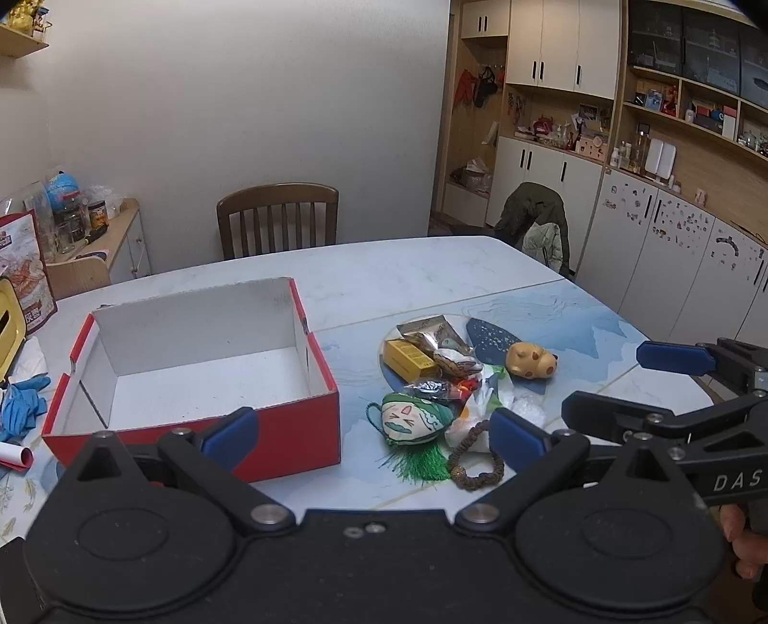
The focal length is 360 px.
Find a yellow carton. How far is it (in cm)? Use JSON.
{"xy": [413, 363], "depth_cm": 41.9}
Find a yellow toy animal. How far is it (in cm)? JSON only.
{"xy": [530, 360], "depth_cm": 43.4}
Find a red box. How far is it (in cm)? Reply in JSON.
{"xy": [289, 431], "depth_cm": 28.0}
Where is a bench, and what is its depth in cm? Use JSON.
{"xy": [432, 279], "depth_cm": 68.5}
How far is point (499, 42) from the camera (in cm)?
214.3
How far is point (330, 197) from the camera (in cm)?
120.8
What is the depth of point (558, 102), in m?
2.106
